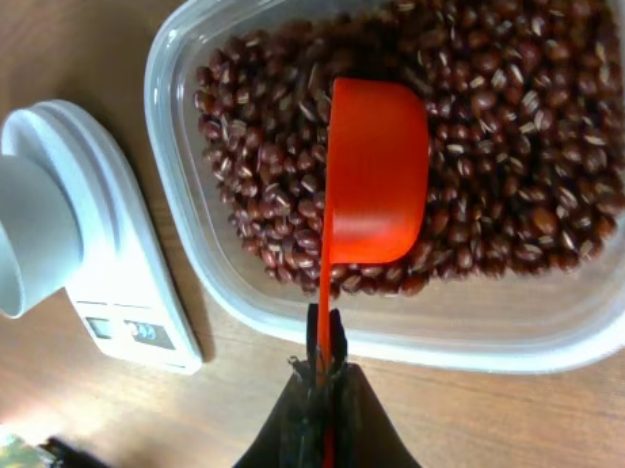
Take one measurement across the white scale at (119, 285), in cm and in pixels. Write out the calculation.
True span ~ 22.1 cm
Edges: (38, 103), (164, 367)
Apparent span = sqrt((164 - 38)**2 + (367 - 103)**2) = 293 px
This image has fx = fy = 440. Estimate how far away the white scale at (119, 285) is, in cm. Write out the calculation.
Depth = focal length * true span / apparent span = 440 * 22.1 / 293 = 33.2 cm
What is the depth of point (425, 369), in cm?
22.2
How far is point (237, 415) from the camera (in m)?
0.345
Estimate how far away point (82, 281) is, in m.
0.342
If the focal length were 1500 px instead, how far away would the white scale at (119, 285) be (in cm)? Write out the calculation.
Depth = focal length * true span / apparent span = 1500 * 22.1 / 293 = 113.1 cm
